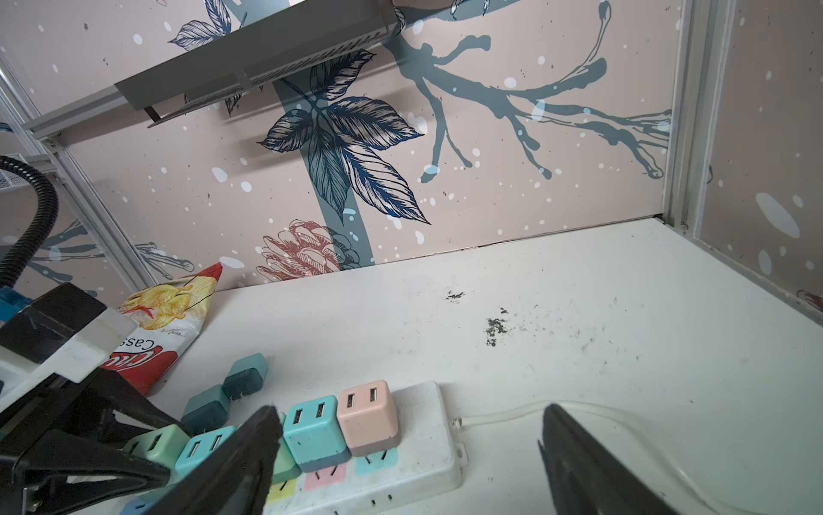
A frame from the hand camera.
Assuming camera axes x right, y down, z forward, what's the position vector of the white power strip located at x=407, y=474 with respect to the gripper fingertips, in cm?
(-0.1, 10.5, 12.2)
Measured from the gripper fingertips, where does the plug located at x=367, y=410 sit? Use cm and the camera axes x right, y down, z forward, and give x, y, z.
(-3.1, 6.0, 12.2)
